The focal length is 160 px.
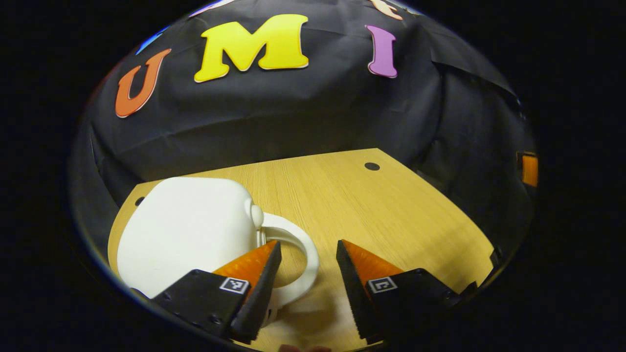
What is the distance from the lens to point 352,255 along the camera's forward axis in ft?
0.353

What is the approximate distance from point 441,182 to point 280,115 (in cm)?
84.1

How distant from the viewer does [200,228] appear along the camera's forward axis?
121mm

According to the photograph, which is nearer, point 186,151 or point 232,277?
point 232,277

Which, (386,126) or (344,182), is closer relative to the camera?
(344,182)

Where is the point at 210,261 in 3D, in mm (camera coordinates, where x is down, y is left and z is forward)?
(87, 92, 99)

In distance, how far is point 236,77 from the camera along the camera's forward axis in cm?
31.0

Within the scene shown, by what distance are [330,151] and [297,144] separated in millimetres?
133

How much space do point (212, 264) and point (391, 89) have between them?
718 millimetres

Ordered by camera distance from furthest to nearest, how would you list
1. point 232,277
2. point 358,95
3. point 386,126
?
point 386,126 > point 358,95 > point 232,277

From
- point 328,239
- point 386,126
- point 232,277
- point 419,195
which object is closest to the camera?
point 232,277

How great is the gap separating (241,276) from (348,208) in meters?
0.297

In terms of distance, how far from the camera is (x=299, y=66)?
34.4 cm

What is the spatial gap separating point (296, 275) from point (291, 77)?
537mm

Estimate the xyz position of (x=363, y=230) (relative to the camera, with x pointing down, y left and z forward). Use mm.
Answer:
(121, -104, 285)

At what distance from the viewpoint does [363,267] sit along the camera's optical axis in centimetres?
8.9

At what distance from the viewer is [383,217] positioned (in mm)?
312

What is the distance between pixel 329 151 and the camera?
562 mm

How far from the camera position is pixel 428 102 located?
1.673 ft

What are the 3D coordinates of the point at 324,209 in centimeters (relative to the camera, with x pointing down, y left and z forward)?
(8.0, -2.6, 33.8)

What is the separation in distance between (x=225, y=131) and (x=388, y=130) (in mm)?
612

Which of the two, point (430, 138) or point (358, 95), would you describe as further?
point (430, 138)

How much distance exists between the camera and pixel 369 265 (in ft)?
0.299
